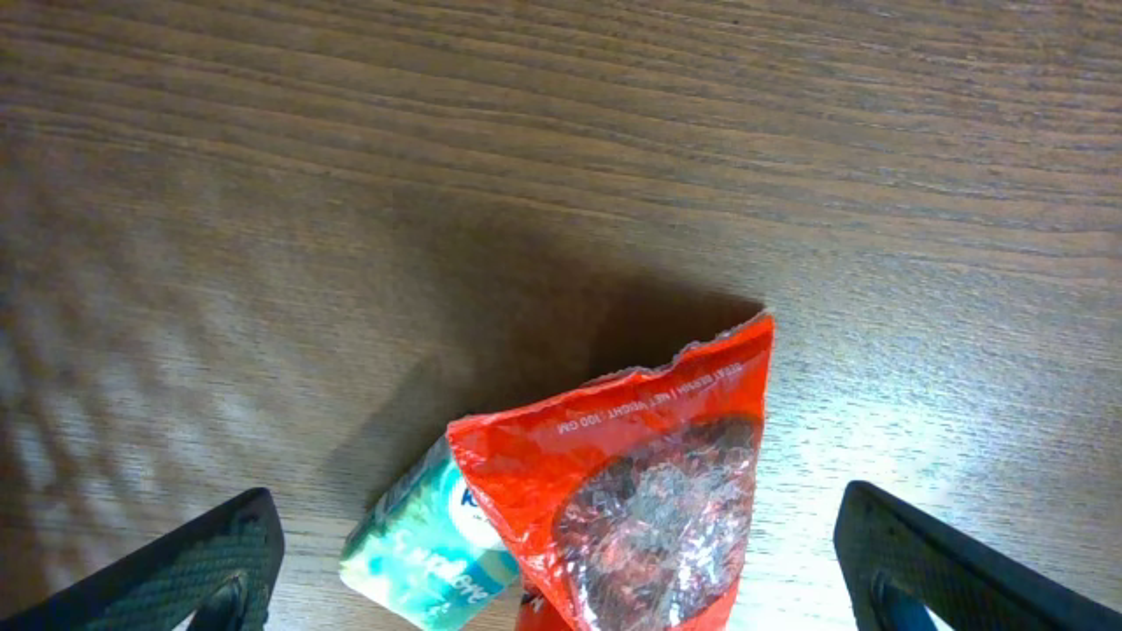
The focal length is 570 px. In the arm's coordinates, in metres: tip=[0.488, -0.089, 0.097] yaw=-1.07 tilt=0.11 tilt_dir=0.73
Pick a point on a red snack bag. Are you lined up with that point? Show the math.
Red snack bag: at (609, 470)
Going straight down, the gripper lands at: (567, 311)
Offset right in the picture ≈ 0.013 m
Offset up in the picture ≈ -0.030 m
Picture right, in the arm's axes = (cos(yaw), sin(yaw)) = (cos(-1.07), sin(-1.07)) = (0.480, -0.877)
Picture up, in the arm's axes = (-sin(yaw), cos(yaw)) = (0.877, 0.480)
Move = offset right * picture right + offset up * picture up = 0.013 * (0.480, -0.877) + (-0.030) * (0.877, 0.480) = (-0.020, -0.026) m
Target = tip + move = (0.488, -0.089) + (-0.020, -0.026) = (0.468, -0.115) m
Distance to move = sqrt((-0.020)^2 + (-0.026)^2) = 0.033 m
Lined up (within 0.02 m)? 0.033 >= 0.02, so no
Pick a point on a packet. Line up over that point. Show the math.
Packet: at (426, 561)
Going straight down, the gripper lands at: (567, 311)
Offset right in the picture ≈ -0.047 m
Offset up in the picture ≈ -0.085 m
Picture right, in the arm's axes = (cos(yaw), sin(yaw)) = (cos(-1.07), sin(-1.07)) = (0.480, -0.877)
Picture up, in the arm's axes = (-sin(yaw), cos(yaw)) = (0.877, 0.480)
Move = offset right * picture right + offset up * picture up = -0.047 * (0.480, -0.877) + (-0.085) * (0.877, 0.480) = (-0.097, 0.000) m
Target = tip + move = (0.488, -0.089) + (-0.097, 0.000) = (0.391, -0.089) m
Distance to move = sqrt((-0.097)^2 + 0.000^2) = 0.097 m
Lined up to begin with (within 0.02 m)? 0.097 >= 0.02, so no
